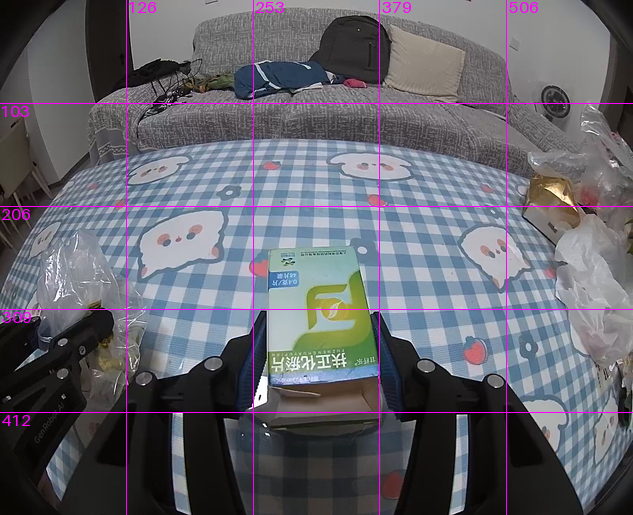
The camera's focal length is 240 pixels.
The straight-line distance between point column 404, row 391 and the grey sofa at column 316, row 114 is 76 cm.
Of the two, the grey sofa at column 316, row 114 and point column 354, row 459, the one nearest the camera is point column 354, row 459.
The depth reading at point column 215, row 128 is 68 cm.
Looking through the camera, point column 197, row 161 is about 31 cm away.
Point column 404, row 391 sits 6 cm from the camera.
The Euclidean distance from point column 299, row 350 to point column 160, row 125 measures 96 cm.
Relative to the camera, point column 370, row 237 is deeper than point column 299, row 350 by 13 cm.
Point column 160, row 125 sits 65 cm from the camera.
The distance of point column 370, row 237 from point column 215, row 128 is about 74 cm.
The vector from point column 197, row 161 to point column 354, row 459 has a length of 39 cm.
